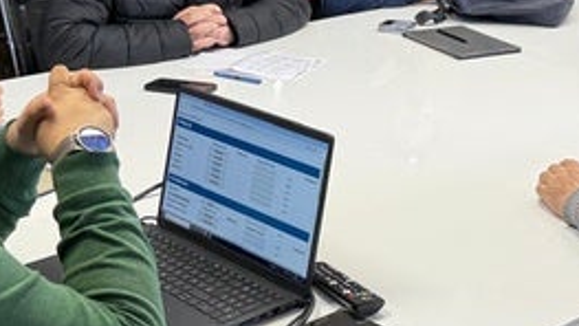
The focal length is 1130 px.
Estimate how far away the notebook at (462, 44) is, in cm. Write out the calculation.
Edge pixels: (403, 33), (521, 50)
True span across the line of sight ≈ 30.6 cm
Span in pixels = √((521 − 403)² + (50 − 33)²) = 119 px
Distance = focal length × true span / span in pixels = 1130 × 30.6 / 119 = 290.6 cm
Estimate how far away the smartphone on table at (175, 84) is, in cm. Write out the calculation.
Edge pixels: (143, 85), (217, 85)
True span across the line of sight ≈ 16.2 cm
Span in pixels = 217 − 143 = 74 px
Distance = focal length × true span / span in pixels = 1130 × 16.2 / 74 = 247.4 cm
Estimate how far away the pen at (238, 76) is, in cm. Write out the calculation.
Edge pixels: (213, 71), (262, 79)
True span across the line of sight ≈ 11.4 cm
Span in pixels = √((262 − 213)² + (79 − 71)²) = 50 px
Distance = focal length × true span / span in pixels = 1130 × 11.4 / 50 = 257.6 cm
